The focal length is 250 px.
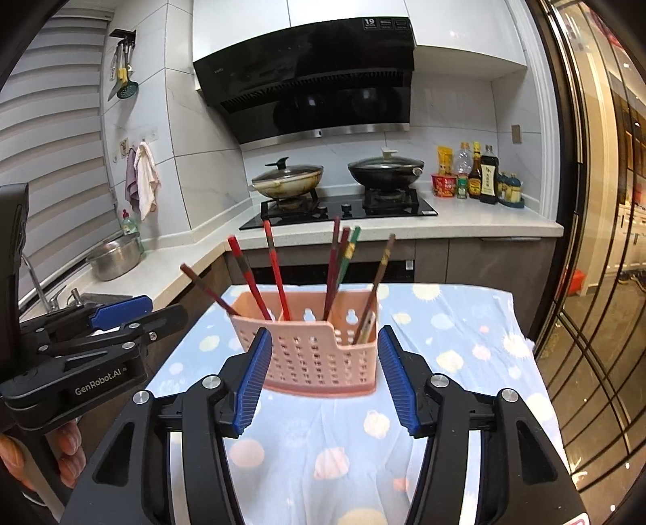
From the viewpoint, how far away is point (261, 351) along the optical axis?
0.103 meters

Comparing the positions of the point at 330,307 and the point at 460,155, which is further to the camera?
the point at 460,155

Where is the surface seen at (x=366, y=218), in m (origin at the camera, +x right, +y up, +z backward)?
(0.147, 0.185, -0.854)

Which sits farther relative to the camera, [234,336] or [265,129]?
[265,129]

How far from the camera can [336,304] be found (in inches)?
12.81

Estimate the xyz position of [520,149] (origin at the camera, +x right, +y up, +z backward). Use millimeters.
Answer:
(921, 574, -799)

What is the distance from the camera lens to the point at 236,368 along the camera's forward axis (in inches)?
3.43

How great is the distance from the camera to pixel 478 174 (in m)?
0.934

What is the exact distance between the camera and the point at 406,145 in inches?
44.26

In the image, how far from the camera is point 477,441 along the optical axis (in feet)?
0.713

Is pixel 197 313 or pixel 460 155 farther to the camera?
pixel 460 155

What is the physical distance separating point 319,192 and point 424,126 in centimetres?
67.0

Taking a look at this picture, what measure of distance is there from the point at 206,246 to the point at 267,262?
0.240m

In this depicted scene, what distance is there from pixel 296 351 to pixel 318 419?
0.107m

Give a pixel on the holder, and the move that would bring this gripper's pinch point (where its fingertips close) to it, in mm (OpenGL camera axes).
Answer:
[315, 355], offset (-12, -67, -168)

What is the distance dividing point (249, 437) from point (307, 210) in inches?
34.92

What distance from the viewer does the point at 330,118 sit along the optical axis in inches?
41.08

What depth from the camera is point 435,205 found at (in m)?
0.941
